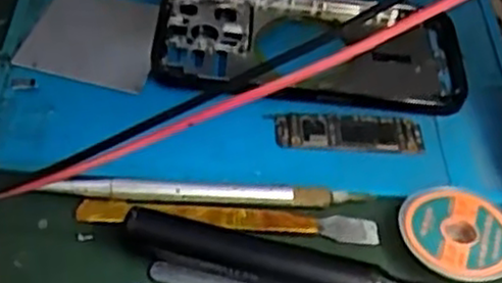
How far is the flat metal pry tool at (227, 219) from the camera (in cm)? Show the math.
Edge pixels: (76, 208), (378, 233)
True size parallel to the image plane ≈ 12.3 cm
Apparent size = √((378 − 76)² + (233 − 208)²) = 303 px
Focal length ≈ 750 px
Depth = focal length × true size / apparent size = 750 × 12.3 / 303 = 30.4 cm
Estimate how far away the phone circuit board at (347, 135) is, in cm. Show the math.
Edge pixels: (274, 130), (422, 136)
True size parallel to the image plane ≈ 6.5 cm
Apparent size = √((422 − 274)² + (136 − 130)²) = 148 px
Depth = focal length × true size / apparent size = 750 × 6.5 / 148 = 32.9 cm
